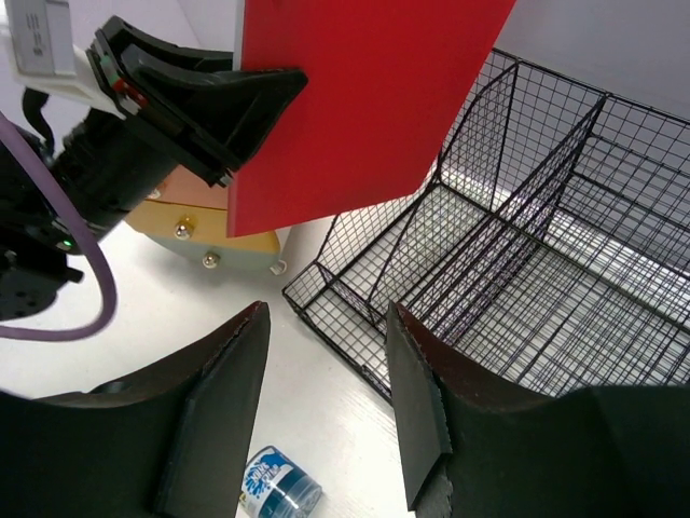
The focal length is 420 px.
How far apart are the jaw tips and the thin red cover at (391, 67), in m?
0.263 metres
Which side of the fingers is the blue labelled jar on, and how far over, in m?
left 0.061 metres
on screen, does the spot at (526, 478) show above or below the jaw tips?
below
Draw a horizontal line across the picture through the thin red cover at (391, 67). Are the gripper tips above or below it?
below
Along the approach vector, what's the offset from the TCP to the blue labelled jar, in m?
0.010 metres
